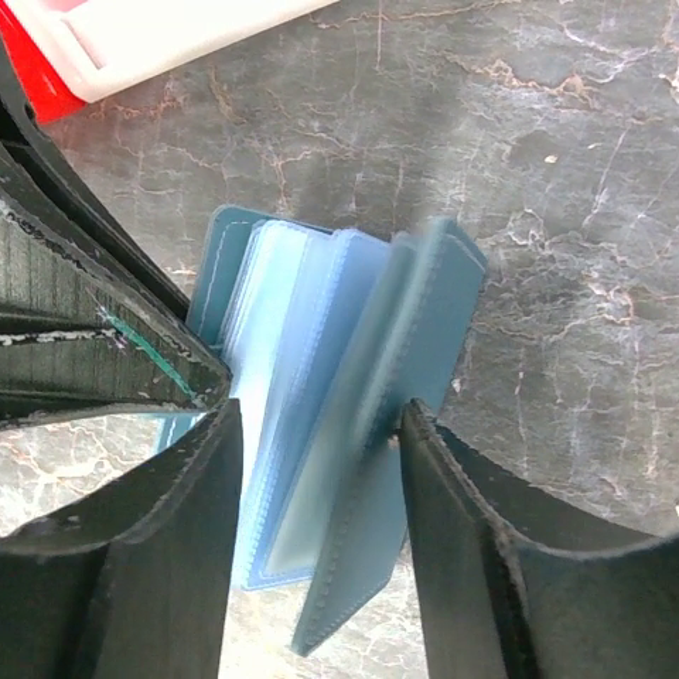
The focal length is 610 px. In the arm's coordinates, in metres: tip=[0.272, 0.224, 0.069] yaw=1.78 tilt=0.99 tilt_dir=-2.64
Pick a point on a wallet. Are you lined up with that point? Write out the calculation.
Wallet: pixel (328, 310)
Spot straight below the gripper: (321, 410)
Offset right in the image ~ 0.004 m
Offset up in the image ~ 0.024 m
Image right, in the arm's axes = (cos(yaw), sin(yaw)) = (cos(1.78), sin(1.78)) = (-0.208, 0.978)
Image up, in the arm's axes = (-sin(yaw), cos(yaw)) = (-0.978, -0.208)
Move = offset right * image right + offset up * image up = 0.004 * (-0.208, 0.978) + 0.024 * (-0.978, -0.208) = (-0.024, -0.001) m
Goal = tip + move = (0.272, 0.224) + (-0.024, -0.001) = (0.248, 0.223) m
Length of the move = sqrt((-0.024)**2 + (-0.001)**2) = 0.024 m
Lined up (within 0.02 m)? 0.024 >= 0.02, so no
